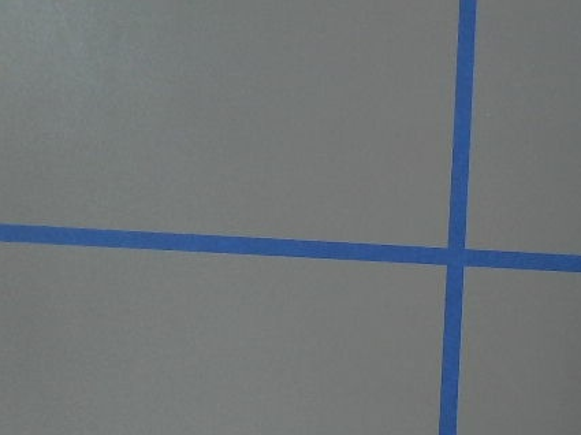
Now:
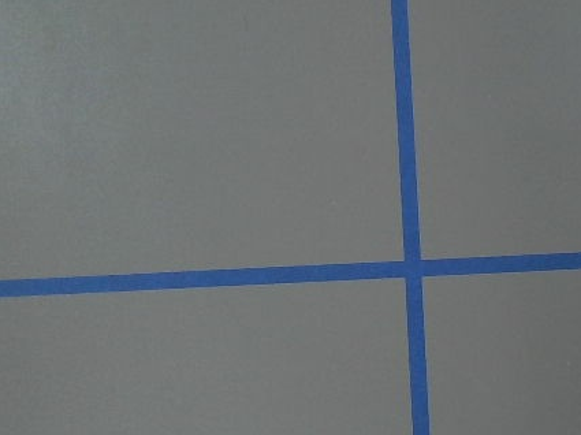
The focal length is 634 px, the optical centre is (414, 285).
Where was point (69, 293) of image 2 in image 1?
[99, 246]
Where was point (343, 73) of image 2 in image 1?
[404, 46]
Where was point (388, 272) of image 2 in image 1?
[430, 258]
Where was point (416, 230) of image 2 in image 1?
[463, 217]
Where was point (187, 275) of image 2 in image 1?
[223, 240]
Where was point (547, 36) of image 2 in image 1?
out of view
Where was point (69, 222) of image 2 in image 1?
[105, 172]
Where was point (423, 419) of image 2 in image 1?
[450, 412]
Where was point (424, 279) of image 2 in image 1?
[466, 269]
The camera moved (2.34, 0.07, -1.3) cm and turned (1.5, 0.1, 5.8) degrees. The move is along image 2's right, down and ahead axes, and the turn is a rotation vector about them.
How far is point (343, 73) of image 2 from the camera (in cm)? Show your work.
In image 1: (404, 46)
Lens distortion: small
Corrected for the turn = (404, 46) rotated by (-1.5, -0.1, -5.8) degrees = (380, 67)
Disparity in x = 380 − 343 = 37 px
Pixels from centre = 380 − 414 = -34 px
Depth = (focal length × move right − pixels from centre × move ahead) ÷ disparity = (634 × 2.34 − (-34) × (-1.3)) ÷ 37 = (1483.56 − 44.2) ÷ 37 = 1439.36 ÷ 37 = 38.9 cm
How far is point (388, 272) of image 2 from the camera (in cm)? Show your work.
In image 1: (430, 258)
Lens distortion: small
Corrected for the turn = (430, 258) rotated by (-1.5, -0.1, -5.8) degrees = (427, 273)
Disparity in x = 427 − 388 = 39 px
Pixels from centre = 427 − 414 = 13 px
Depth = (focal length × move right − pixels from centre × move ahead) ÷ disparity = (634 × 2.34 − 13 × (-1.3)) ÷ 39 = (1483.56 − (-16.9)) ÷ 39 = 1500.46 ÷ 39 = 38.5 cm
